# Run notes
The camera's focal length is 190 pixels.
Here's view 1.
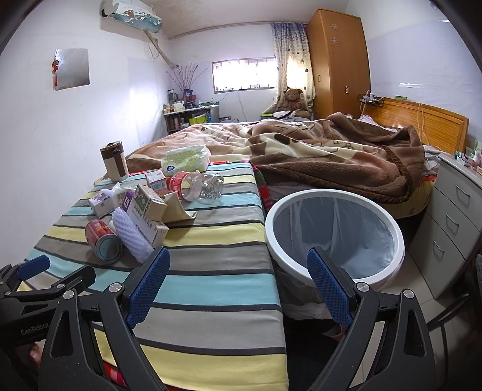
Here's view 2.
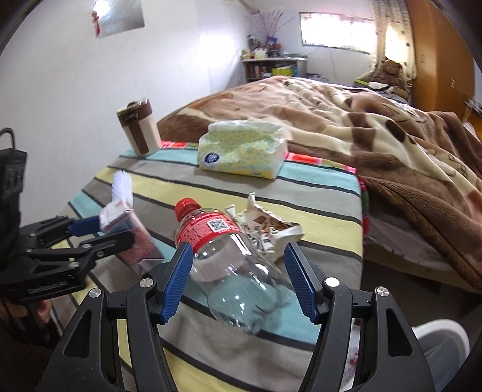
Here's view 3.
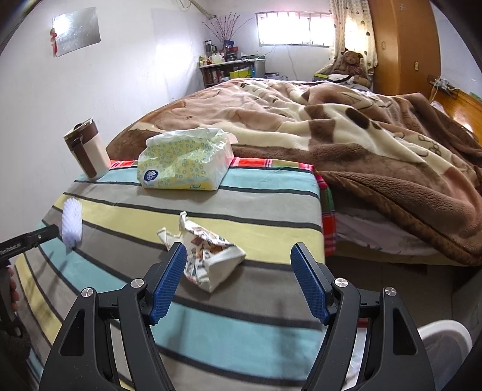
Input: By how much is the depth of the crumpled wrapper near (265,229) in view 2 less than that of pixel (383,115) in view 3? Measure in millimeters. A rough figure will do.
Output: 308 mm
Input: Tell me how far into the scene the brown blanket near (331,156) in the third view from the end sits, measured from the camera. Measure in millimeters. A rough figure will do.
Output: 703 mm
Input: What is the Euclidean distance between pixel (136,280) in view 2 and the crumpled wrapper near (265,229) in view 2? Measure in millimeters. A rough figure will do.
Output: 159 mm
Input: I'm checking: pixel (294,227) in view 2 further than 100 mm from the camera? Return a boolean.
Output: true
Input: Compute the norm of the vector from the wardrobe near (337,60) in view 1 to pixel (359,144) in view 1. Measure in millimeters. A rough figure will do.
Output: 1462 mm
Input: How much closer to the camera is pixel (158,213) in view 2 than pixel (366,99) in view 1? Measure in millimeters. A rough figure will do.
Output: 1078 mm
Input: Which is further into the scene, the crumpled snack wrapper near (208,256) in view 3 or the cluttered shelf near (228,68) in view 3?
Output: the cluttered shelf
